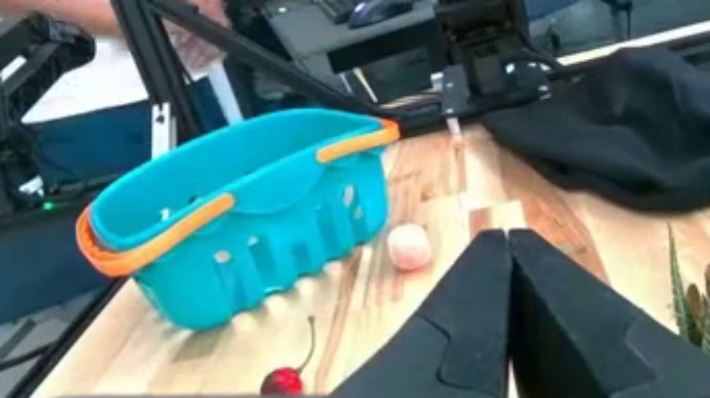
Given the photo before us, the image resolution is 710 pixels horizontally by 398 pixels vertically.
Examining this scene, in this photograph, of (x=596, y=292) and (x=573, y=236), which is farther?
(x=573, y=236)

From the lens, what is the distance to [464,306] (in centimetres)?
7.6

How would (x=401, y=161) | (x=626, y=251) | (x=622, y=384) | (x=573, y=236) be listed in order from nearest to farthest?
(x=622, y=384) → (x=626, y=251) → (x=573, y=236) → (x=401, y=161)

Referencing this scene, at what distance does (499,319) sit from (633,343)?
0.014 m

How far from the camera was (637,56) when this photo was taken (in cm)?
57.0

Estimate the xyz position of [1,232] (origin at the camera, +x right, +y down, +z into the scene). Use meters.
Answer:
(-0.436, 0.039, 0.899)

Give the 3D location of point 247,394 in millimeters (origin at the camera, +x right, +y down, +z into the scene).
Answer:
(-63, 118, 426)

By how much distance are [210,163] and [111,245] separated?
0.167 metres

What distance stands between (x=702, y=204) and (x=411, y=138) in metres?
0.369

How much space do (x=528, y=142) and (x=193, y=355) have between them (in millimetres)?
326

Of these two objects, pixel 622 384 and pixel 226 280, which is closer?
pixel 622 384

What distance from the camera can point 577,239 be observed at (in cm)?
45.3

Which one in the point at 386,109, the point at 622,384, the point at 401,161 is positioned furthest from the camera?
the point at 386,109

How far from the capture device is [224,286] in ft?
1.611

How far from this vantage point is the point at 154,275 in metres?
0.469

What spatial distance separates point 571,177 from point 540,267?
1.542ft

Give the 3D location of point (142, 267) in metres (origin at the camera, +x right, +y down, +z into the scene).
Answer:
(-0.132, 0.042, 0.449)

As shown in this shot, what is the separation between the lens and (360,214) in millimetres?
534

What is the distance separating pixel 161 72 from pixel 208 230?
1.230ft

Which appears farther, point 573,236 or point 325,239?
point 325,239

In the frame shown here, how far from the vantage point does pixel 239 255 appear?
0.485 metres

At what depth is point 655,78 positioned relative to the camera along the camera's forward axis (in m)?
0.542

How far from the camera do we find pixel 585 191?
1.678 ft
